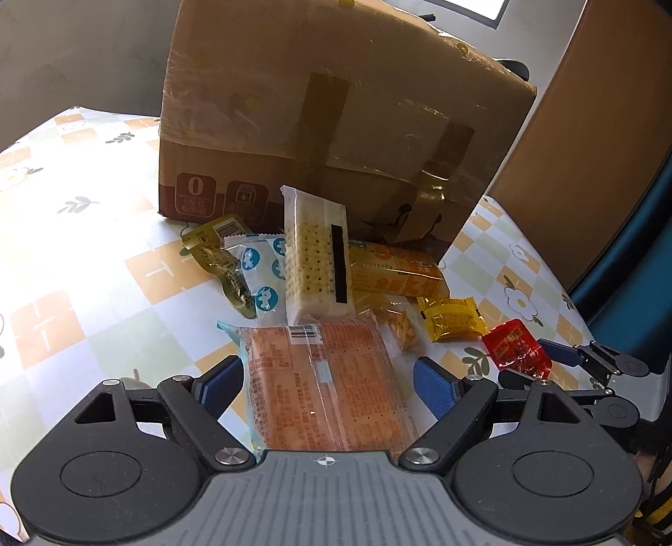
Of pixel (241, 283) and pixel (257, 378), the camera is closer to pixel (257, 378).
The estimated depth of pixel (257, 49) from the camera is 16.8 centimeters.
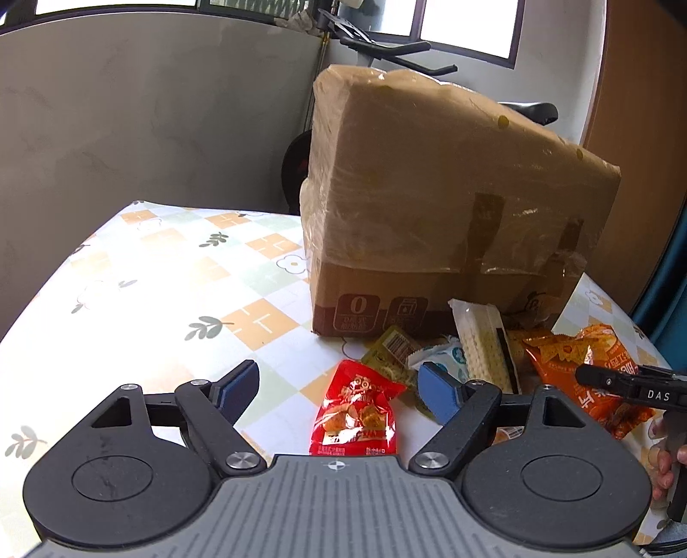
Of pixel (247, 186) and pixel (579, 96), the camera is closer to pixel (579, 96).
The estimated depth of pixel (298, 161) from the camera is 130.2 centimeters.
